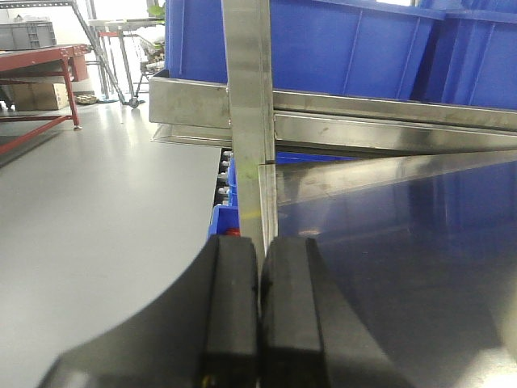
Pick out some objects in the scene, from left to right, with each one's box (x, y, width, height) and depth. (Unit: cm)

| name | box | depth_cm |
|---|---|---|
| gray plastic crate | [0, 21, 56, 29] | 333.5 |
| blue plastic bin | [166, 0, 277, 99] | 66.7 |
| blue plastic bin | [208, 205, 31, 31] | 105.3 |
| blue plastic bin | [424, 11, 93, 98] | 63.1 |

